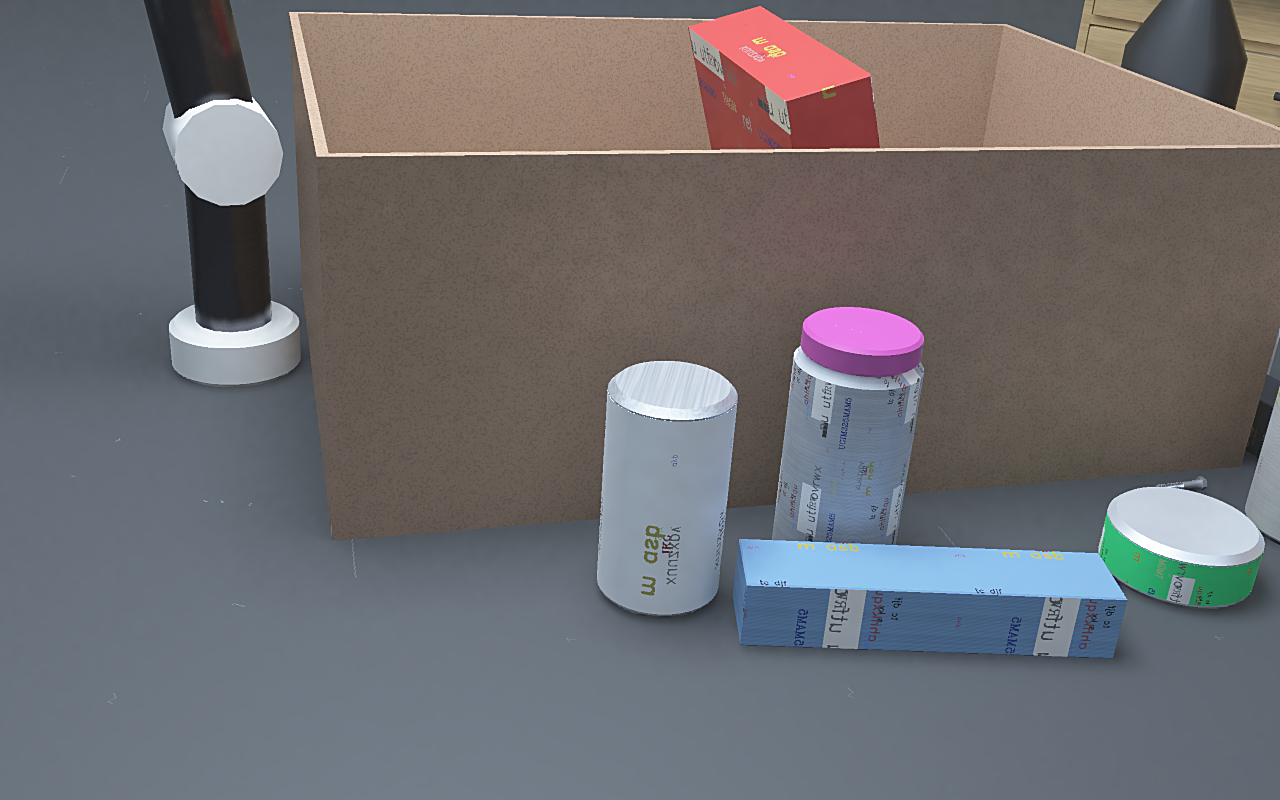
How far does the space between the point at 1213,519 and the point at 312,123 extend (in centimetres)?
54.9

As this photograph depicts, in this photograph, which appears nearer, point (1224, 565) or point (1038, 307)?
point (1224, 565)

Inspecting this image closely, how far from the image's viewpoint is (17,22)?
78.85 inches

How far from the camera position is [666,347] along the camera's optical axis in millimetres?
763

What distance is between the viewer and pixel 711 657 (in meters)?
0.683

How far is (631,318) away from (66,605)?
1.080 ft

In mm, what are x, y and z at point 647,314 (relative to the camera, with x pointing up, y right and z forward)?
(47, 4, 751)

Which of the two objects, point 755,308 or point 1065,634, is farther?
point 755,308

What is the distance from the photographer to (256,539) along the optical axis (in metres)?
0.757

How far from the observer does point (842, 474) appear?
715 millimetres

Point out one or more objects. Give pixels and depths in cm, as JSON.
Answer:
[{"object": "box", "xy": [926, 599], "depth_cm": 68.5}]

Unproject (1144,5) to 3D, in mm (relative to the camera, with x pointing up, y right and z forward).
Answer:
(549, 702, 1888)

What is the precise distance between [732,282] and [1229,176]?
31.4 cm

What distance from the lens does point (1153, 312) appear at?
2.762ft

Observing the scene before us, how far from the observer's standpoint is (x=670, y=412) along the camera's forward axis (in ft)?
2.163

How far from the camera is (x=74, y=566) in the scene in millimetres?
722

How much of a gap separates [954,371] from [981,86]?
1.493ft
